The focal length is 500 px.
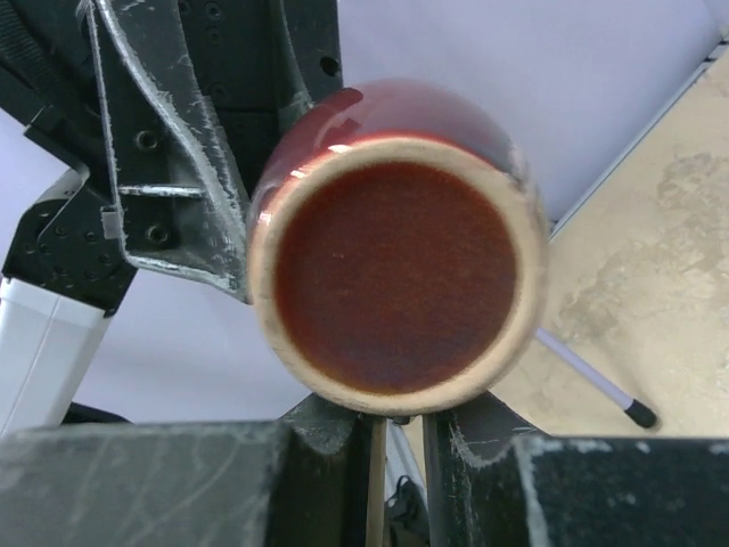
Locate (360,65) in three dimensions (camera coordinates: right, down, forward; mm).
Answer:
(-4, -253, 607)

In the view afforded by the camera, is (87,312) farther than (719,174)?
No

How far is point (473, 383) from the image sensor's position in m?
0.073

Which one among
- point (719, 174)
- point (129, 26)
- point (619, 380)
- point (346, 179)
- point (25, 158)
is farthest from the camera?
point (25, 158)

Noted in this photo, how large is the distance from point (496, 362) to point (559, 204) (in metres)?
0.726

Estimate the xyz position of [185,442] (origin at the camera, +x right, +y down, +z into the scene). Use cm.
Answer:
(-1.2, 1.1, 3.4)

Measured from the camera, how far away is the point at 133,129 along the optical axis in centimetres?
15.9

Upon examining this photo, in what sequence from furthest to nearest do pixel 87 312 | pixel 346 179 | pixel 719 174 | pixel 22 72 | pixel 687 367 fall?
pixel 719 174 > pixel 687 367 > pixel 87 312 > pixel 22 72 > pixel 346 179

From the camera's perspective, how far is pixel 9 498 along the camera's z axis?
3.3cm

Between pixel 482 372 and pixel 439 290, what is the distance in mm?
15

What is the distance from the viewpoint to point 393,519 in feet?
1.997

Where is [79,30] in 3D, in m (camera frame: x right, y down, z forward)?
(-0.119, -0.102, 0.219)

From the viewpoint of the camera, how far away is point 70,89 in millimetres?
234

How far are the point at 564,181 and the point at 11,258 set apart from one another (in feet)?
2.194

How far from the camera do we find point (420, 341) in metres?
0.071

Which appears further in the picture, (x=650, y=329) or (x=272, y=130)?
(x=650, y=329)

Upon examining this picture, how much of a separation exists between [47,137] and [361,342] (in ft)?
0.783

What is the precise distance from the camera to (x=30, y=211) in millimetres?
261

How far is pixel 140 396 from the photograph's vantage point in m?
0.743

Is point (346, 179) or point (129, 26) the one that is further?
point (129, 26)

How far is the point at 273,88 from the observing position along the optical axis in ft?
0.596

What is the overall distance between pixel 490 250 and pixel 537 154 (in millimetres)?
689
